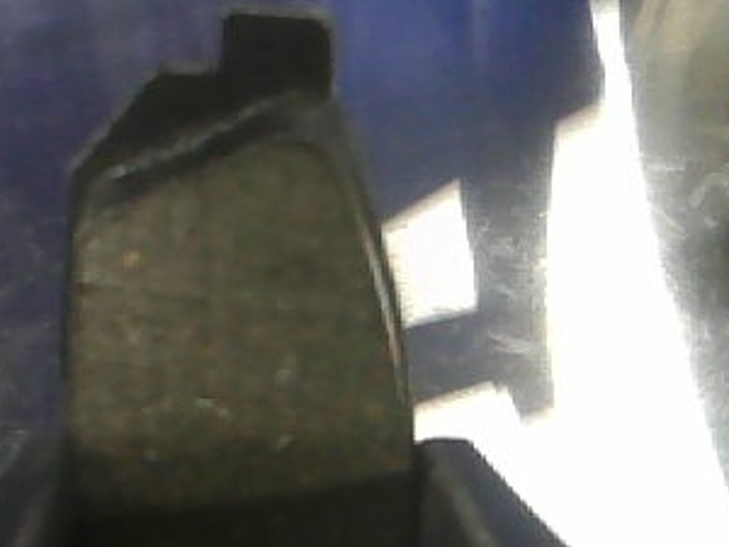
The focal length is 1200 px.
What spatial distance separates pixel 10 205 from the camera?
414 mm

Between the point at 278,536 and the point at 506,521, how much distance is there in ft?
0.077

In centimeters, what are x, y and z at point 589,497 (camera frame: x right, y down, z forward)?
(6.9, 6.9, 38.5)

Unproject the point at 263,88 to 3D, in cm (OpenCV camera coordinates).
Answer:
(-0.9, -1.7, 10.8)

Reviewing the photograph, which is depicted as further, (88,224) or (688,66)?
(688,66)

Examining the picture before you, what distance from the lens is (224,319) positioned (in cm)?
10.9

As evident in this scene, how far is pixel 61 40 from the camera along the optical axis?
47.3 cm

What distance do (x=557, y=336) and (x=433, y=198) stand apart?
2.83 inches

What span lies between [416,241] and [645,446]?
10.5cm

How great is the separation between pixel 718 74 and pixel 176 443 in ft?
1.514

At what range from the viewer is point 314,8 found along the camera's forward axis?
514 mm

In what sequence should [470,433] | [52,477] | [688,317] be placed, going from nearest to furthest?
[52,477] → [470,433] → [688,317]

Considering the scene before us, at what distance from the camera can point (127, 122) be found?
0.110 metres

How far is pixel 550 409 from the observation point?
1.322ft

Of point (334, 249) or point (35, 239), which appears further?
point (35, 239)

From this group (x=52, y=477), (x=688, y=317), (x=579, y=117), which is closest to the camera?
(x=52, y=477)

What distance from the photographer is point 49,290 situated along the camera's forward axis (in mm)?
391

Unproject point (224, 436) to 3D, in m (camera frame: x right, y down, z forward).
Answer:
(-0.013, 0.015, 0.110)

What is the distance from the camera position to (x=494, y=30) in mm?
526

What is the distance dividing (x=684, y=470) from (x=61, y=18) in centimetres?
29.3

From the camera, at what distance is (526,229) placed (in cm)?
45.2

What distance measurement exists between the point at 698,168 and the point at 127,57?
0.760 ft

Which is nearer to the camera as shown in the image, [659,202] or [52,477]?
[52,477]
